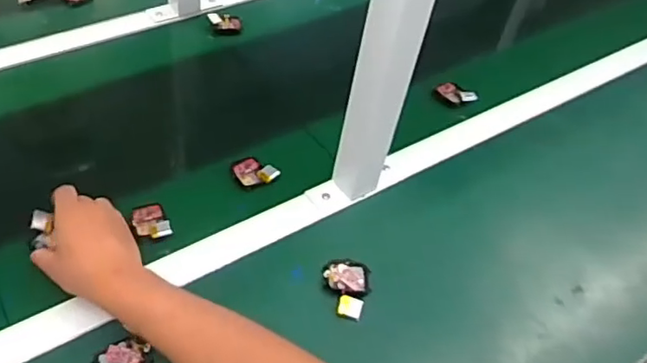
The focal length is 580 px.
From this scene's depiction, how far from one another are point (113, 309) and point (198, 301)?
76mm

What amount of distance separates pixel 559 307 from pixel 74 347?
0.490 metres

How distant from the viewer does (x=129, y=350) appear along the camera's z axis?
0.513m

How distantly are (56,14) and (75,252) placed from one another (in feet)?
1.764

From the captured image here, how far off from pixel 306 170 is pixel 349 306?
7.18 inches

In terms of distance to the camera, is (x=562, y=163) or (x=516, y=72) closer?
(x=562, y=163)

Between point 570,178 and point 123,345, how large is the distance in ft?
1.855

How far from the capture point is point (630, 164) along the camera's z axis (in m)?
0.746

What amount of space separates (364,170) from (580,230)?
0.898ft

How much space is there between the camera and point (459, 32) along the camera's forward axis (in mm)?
1534

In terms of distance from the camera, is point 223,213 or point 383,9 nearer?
point 383,9

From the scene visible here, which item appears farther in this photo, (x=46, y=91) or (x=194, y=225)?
(x=46, y=91)

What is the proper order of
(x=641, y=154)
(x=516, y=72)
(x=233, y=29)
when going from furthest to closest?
(x=516, y=72)
(x=233, y=29)
(x=641, y=154)

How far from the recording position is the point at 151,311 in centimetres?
47.1

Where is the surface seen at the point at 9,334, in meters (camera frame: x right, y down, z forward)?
(-0.301, 0.147, 0.531)

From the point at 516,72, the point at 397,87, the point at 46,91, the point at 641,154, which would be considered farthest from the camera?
the point at 46,91

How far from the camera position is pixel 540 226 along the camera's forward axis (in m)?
0.755

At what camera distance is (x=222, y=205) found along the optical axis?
2.129 feet

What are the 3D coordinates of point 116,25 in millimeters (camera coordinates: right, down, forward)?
(-317, -238, 857)

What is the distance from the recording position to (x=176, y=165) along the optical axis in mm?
1119

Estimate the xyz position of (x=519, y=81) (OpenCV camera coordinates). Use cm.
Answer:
(32.6, -17.0, 102.3)

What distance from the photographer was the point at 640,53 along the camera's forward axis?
101.1 cm

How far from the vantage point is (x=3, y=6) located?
0.889m
